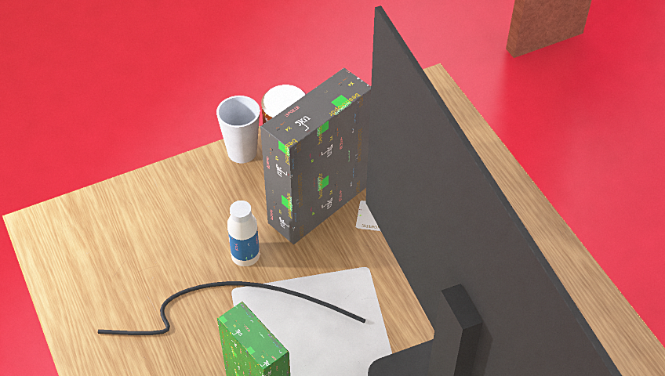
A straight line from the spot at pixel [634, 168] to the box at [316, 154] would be 5 ft long.
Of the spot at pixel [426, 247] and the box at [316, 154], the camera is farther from the box at [316, 154].
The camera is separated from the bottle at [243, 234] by 5 ft.
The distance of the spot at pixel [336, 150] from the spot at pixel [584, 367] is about 2 ft.
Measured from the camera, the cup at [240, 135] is 5 ft away.
